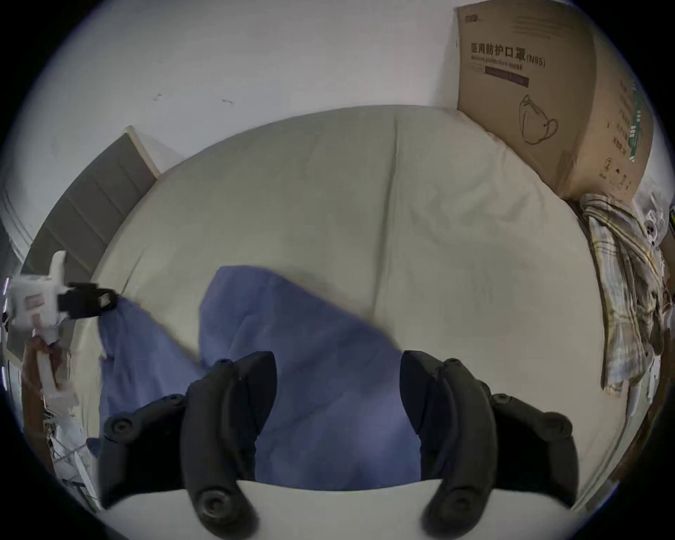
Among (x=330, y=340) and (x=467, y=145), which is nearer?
(x=330, y=340)

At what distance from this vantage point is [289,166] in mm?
343

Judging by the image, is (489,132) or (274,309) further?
(489,132)

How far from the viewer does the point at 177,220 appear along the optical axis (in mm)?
330

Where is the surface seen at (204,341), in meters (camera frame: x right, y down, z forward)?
(-0.137, 0.073, 0.168)

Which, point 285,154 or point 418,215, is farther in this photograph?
point 285,154

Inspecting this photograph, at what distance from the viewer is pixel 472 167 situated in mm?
272

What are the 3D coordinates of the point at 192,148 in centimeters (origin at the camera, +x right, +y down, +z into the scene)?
(-70.2, -58.9, 68.2)

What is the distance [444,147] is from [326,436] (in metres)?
0.48

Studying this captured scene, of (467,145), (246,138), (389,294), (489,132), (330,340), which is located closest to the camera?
(330,340)

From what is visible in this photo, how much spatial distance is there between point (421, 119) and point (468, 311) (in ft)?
1.87

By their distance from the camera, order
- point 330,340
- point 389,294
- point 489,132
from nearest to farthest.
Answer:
point 330,340, point 389,294, point 489,132

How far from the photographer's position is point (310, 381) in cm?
13.6

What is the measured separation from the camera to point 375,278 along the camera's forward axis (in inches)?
7.26

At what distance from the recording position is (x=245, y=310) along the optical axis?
0.17 m

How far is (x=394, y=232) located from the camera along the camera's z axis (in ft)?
0.69

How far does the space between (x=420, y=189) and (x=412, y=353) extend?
229 mm

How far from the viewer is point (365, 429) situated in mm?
112

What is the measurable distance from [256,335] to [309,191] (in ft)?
0.71

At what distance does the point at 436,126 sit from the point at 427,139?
126mm

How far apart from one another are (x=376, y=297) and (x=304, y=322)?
0.217 ft

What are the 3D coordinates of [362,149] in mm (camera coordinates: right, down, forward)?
(49, -232, 339)

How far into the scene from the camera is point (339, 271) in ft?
0.64
